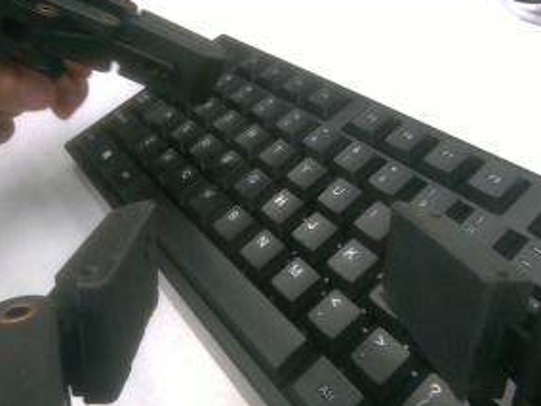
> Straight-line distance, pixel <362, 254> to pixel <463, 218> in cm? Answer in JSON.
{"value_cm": 3.9}
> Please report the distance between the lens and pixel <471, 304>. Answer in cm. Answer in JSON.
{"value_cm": 7.3}
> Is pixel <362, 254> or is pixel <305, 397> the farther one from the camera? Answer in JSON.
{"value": "pixel <362, 254>"}
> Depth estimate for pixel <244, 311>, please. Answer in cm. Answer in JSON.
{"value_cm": 14.9}
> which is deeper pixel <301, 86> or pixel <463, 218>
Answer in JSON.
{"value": "pixel <301, 86>"}
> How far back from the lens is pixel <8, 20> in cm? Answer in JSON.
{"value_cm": 13.4}
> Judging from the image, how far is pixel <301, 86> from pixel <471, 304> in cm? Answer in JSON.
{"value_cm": 16.4}
